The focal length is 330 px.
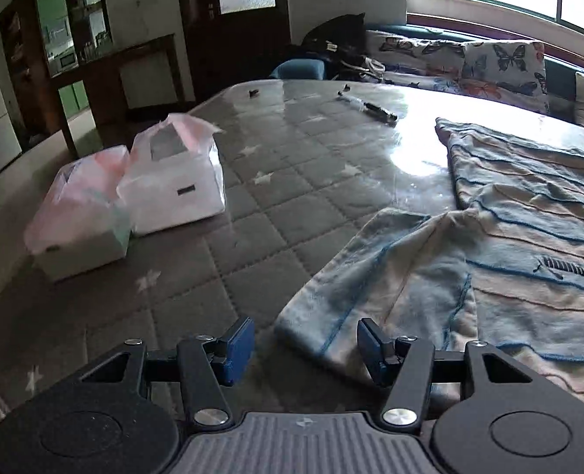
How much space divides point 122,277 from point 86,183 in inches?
3.24

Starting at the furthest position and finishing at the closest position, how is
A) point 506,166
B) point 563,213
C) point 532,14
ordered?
point 532,14, point 506,166, point 563,213

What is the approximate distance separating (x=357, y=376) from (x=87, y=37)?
380.6 centimetres

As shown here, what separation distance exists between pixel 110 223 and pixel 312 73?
52.62 inches

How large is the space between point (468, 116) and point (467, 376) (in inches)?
19.20

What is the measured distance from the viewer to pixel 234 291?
0.673 ft

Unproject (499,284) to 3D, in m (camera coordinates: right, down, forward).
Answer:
(0.135, 0.031, 0.178)

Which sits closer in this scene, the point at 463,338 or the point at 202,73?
the point at 463,338

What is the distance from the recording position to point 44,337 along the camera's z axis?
18.0 centimetres

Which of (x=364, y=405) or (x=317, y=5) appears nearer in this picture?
(x=364, y=405)

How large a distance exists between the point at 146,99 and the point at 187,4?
0.99 meters

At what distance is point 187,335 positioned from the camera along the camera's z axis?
0.595 ft

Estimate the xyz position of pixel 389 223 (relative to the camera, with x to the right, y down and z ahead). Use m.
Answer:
(0.071, -0.010, 0.229)

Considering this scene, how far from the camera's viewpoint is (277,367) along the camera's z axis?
162 millimetres

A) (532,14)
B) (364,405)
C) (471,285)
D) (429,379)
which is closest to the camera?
(429,379)

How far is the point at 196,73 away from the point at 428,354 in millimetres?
2810

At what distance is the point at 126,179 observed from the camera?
0.23m

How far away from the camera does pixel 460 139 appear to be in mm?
326

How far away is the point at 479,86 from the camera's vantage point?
1466 mm

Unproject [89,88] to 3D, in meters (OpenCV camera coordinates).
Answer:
(-2.073, -1.521, 2.542)

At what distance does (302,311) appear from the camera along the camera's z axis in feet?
0.58

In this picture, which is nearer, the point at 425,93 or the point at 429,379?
the point at 429,379

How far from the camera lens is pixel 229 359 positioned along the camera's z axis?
99 mm
